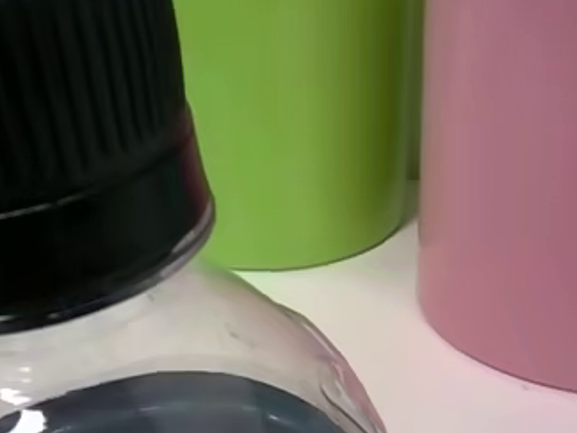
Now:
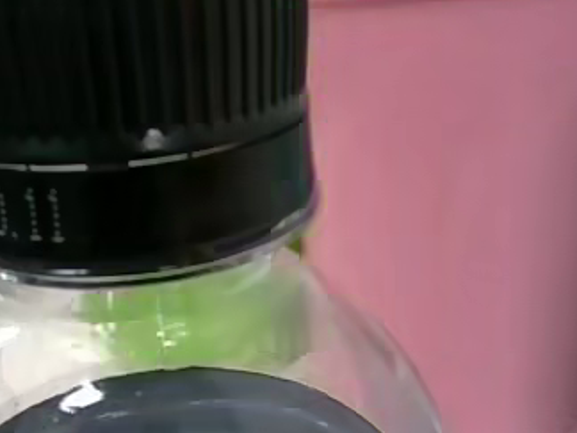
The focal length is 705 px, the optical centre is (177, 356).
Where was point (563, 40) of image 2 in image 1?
out of view
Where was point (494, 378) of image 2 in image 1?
out of view
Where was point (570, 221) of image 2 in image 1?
out of view
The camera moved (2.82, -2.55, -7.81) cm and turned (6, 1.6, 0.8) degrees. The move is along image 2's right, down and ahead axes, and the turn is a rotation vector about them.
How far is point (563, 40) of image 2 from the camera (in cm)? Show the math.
Match in image 1: out of view, so can't triangulate
Estimated depth ≈ 24.1 cm
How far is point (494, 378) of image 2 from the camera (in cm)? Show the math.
Match in image 1: out of view, so can't triangulate
Estimated depth ≈ 31.4 cm
